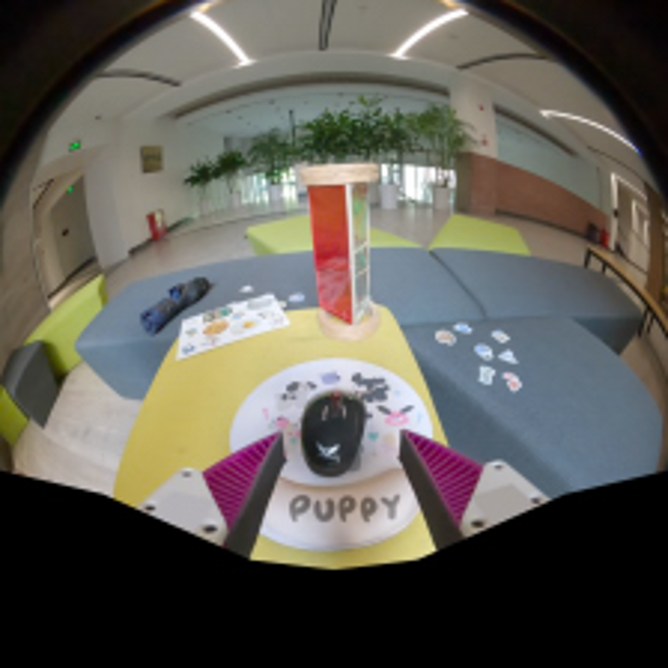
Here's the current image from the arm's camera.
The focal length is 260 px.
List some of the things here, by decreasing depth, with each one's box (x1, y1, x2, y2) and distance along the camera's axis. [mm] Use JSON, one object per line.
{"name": "green potted plant", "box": [185, 158, 215, 215], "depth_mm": 4696}
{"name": "green potted plant", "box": [212, 149, 248, 209], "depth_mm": 4676}
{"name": "green potted plant", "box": [248, 128, 295, 203], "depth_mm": 4613}
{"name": "red fire extinguisher box", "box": [146, 209, 167, 242], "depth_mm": 3913}
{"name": "framed wall picture", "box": [140, 146, 164, 173], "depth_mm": 3223}
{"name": "green potted plant", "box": [415, 104, 474, 209], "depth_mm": 2831}
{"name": "lime green stool", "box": [429, 215, 531, 256], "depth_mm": 1122}
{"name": "lime green stool", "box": [248, 215, 420, 256], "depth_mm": 1122}
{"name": "small sticker", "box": [435, 331, 456, 346], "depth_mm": 457}
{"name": "small sticker", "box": [474, 343, 495, 361], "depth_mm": 419}
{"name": "red wooden display stand", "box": [301, 164, 379, 325], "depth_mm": 283}
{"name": "black computer mouse", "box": [301, 391, 367, 477], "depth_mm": 223}

